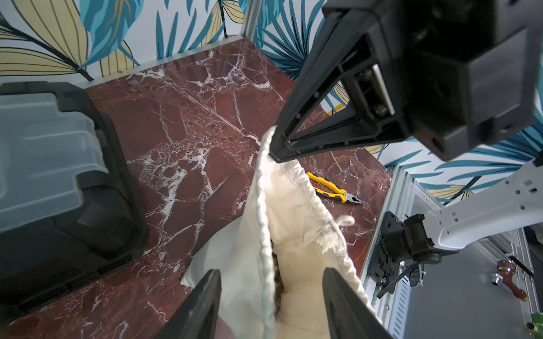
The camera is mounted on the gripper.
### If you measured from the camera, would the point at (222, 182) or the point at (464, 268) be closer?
The point at (222, 182)

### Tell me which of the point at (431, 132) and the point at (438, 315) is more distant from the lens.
The point at (438, 315)

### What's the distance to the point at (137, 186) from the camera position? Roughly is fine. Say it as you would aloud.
Thirty-six centimetres

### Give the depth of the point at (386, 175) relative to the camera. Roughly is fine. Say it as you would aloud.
Sixty-five centimetres

